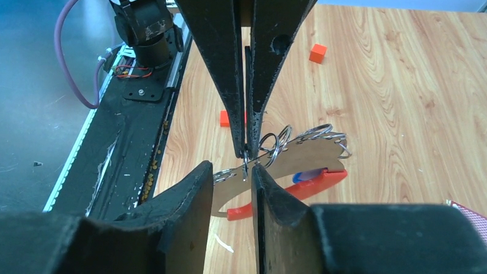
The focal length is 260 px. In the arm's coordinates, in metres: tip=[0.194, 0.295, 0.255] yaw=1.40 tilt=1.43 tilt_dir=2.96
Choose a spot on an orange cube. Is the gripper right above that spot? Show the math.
Orange cube: pixel (317, 54)
Where the gripper would land: (228, 244)
Gap right in the picture ≈ 0.167 m
Gap up in the picture ≈ 0.346 m
Picture right, in the arm's axes = (cos(yaw), sin(yaw)) = (cos(1.40), sin(1.40)) = (0.170, 0.985)
Picture up, in the arm's axes = (-sin(yaw), cos(yaw)) = (-0.985, 0.170)
Move = gap right × picture right + gap up × picture up = 0.167 × (0.170, 0.985) + 0.346 × (-0.985, 0.170) = (-0.312, 0.223) m
Goal = tip + move = (0.194, 0.295) + (-0.312, 0.223) = (-0.118, 0.518) m
Length of the move = √((-0.312)² + 0.223²) = 0.384 m
Lined up (within 0.02 m)? 0.384 ≥ 0.02, so no
